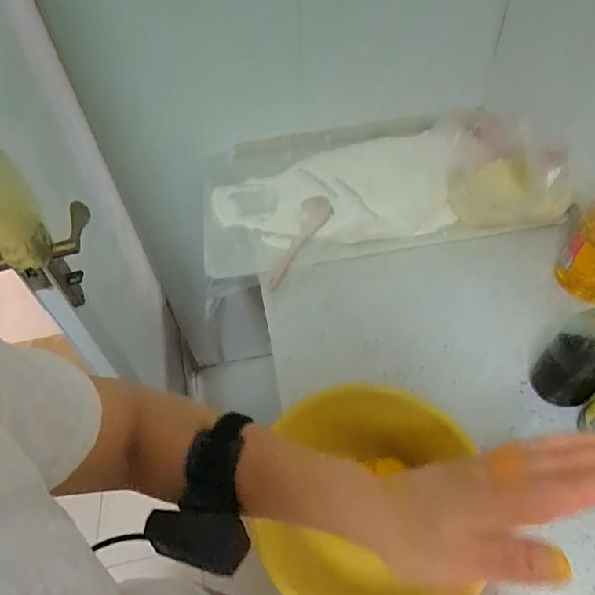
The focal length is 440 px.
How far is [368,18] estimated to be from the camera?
0.725 m

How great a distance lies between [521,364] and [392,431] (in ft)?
0.928

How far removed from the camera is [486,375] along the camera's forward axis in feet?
2.036

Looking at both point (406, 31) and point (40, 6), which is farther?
point (406, 31)

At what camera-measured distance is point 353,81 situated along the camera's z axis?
0.885m

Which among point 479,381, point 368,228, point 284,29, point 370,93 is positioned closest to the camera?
point 284,29

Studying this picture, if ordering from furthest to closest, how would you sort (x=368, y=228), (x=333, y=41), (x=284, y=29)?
(x=368, y=228), (x=333, y=41), (x=284, y=29)

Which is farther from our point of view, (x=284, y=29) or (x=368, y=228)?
(x=368, y=228)

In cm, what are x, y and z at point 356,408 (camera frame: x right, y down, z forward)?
(6.4, 11.9, 47.0)

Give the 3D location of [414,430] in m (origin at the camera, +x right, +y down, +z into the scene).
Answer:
(0.124, 0.141, 0.462)

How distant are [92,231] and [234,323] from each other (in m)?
0.563

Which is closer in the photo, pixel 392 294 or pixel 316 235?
pixel 392 294

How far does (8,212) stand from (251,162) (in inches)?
26.04

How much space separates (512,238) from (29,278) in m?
0.789

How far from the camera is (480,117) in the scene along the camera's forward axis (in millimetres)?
1074

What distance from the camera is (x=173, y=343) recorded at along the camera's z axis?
1465 mm

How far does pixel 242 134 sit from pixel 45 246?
0.464 meters

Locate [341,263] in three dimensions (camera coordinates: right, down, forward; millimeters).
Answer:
(76, -60, 766)

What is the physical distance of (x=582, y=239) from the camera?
686 millimetres

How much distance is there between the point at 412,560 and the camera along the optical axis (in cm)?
24.8

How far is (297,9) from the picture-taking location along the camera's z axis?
1.695 ft

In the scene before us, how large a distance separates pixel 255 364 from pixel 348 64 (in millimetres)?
1061

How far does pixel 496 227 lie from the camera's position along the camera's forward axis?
0.834 meters
